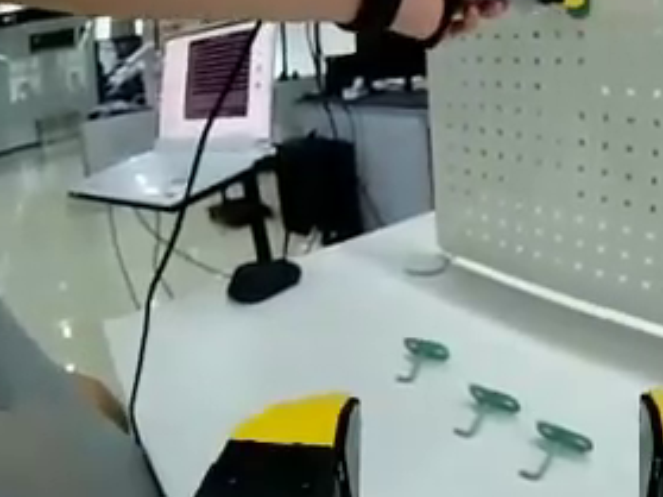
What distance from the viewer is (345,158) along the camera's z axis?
2.71 m

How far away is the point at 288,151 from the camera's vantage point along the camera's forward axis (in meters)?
2.80

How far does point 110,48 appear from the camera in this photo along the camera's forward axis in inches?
206.52

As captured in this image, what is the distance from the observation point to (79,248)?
3.23 metres

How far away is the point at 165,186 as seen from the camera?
75.4 cm

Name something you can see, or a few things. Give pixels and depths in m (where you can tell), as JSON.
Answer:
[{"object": "black cable", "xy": [160, 267]}, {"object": "laptop", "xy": [215, 77], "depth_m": 0.904}, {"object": "black mouse", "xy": [260, 281], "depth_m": 0.608}]

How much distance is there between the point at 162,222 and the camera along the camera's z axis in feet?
11.18

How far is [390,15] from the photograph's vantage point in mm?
250

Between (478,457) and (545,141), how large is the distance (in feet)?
1.00

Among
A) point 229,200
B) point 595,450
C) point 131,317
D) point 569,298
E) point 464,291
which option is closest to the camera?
point 595,450

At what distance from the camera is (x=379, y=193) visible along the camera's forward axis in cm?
266.6

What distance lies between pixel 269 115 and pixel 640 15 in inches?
24.94

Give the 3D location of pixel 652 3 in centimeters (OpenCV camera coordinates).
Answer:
(24.8, -19.6, 30.6)

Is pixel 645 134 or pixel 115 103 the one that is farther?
pixel 115 103

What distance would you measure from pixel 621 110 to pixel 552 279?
0.20 meters

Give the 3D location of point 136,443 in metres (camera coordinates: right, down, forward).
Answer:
(-0.179, 0.168, 0.391)

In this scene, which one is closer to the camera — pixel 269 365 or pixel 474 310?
pixel 269 365

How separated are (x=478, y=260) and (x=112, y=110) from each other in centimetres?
422.6
